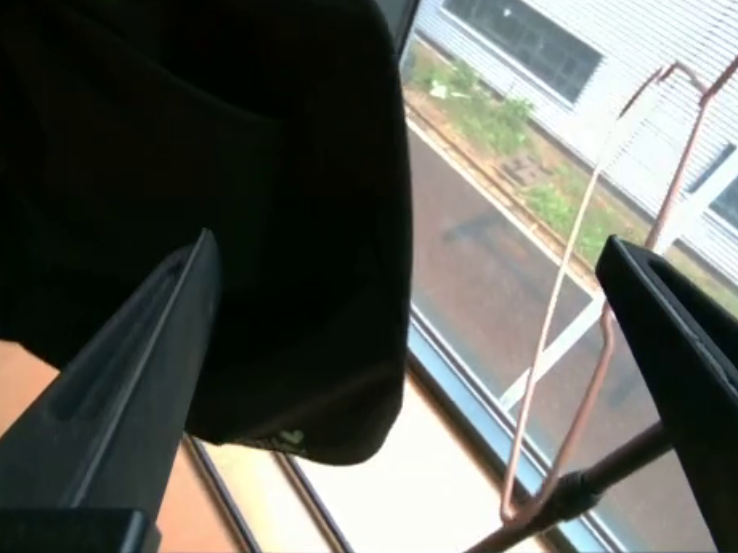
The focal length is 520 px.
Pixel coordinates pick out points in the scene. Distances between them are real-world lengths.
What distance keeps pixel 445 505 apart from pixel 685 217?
2.347ft

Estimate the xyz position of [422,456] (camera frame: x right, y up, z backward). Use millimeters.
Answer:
(118, -390, -1122)

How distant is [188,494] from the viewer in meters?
0.998

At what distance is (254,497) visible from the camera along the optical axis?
1.016 metres

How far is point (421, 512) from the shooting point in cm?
105.0

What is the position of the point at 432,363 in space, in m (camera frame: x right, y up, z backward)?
(0.155, -0.209, -1.255)

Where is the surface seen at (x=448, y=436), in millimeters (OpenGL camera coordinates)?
(179, -359, -1158)

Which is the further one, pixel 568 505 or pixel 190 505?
pixel 190 505

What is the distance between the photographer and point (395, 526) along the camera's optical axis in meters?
1.026

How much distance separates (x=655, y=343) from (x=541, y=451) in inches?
42.36

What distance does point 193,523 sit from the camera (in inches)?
38.19

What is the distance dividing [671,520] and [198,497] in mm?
938

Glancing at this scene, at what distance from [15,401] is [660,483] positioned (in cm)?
131.6

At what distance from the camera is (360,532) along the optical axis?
1.011 metres

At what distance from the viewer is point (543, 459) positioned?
3.588 feet

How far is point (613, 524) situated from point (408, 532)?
434 mm

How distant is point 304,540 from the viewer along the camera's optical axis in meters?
0.987

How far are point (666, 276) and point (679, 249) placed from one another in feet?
2.446

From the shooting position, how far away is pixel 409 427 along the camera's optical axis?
1166mm
